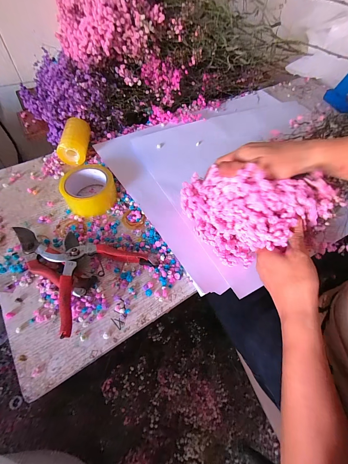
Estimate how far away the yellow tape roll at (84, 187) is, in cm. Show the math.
Endpoints: (58, 190), (116, 190)
Physical span ≈ 11.8 cm
Apparent span = 116 - 58 = 58 px
Focal length ≈ 220 px
Depth = focal length × physical span / apparent span = 220 × 11.8 / 58 = 44.8 cm
